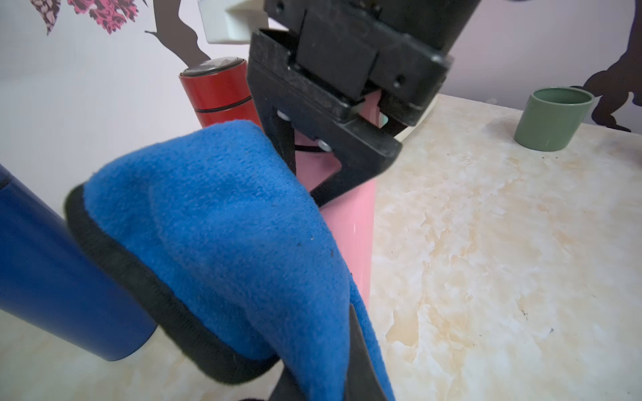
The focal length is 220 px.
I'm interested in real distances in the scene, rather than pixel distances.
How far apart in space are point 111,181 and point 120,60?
0.49 metres

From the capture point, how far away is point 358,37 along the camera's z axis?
0.223 feet

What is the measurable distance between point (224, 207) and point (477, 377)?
0.836ft

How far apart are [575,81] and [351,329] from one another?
27.81 inches

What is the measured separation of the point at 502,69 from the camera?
551 millimetres

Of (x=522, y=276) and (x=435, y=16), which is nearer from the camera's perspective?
(x=435, y=16)

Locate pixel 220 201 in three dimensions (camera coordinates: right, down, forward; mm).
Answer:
(-30, 2, 66)

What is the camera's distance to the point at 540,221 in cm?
30.1

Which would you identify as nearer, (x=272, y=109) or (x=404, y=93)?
(x=404, y=93)

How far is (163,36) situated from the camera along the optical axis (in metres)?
0.41

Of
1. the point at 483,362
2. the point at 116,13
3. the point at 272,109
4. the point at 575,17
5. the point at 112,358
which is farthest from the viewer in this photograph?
the point at 575,17

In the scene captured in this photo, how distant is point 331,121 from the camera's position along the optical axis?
0.258 ft

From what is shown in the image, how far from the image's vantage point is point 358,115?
8.5 centimetres

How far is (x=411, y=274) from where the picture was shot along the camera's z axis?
27.0 centimetres

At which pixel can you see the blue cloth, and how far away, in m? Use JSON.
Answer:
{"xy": [216, 222], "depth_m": 0.063}

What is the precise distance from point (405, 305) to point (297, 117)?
23.6cm

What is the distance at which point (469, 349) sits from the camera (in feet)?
0.69

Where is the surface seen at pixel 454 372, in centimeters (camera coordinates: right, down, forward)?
(11.6, 15.0, 19.9)
